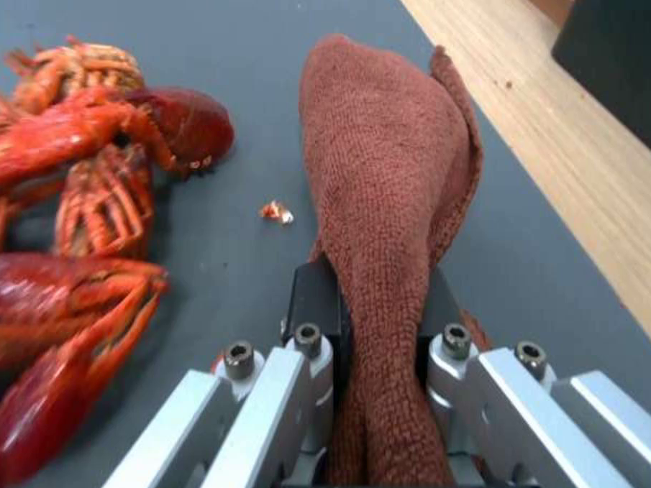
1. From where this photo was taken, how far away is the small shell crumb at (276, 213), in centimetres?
17.3 centimetres
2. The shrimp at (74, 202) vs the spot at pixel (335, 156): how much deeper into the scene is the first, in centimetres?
2.5 centimetres
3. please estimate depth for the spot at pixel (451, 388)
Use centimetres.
8.5 centimetres
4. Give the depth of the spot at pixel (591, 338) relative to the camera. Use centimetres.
17.2 centimetres
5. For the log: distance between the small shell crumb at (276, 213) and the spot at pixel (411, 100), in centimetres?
7.6 centimetres
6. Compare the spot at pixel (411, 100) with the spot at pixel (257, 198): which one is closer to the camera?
The spot at pixel (411, 100)
